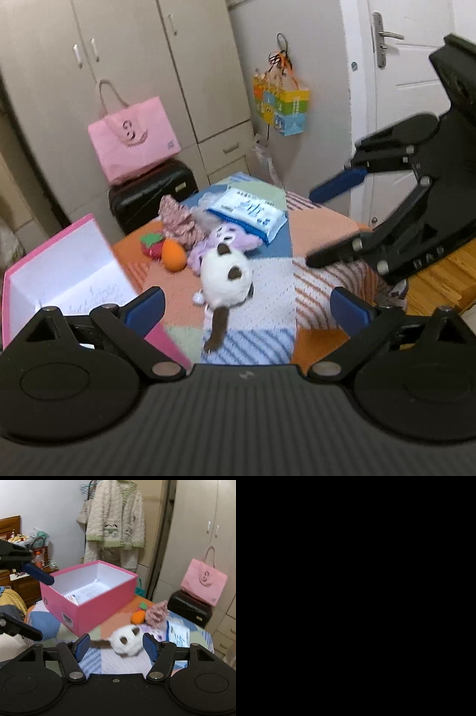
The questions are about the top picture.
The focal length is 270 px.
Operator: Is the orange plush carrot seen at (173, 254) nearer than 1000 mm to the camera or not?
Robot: Yep
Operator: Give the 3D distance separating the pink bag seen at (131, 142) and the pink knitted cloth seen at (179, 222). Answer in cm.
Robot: I get 69.0 cm.
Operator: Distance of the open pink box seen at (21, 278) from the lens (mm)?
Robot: Roughly 369 mm from the viewpoint.
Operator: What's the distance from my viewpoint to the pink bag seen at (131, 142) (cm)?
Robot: 95.8 cm.
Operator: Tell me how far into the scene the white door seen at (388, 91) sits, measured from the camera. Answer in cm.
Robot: That's 84.7 cm.
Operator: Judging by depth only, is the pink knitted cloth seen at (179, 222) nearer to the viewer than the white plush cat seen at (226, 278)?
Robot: Nope
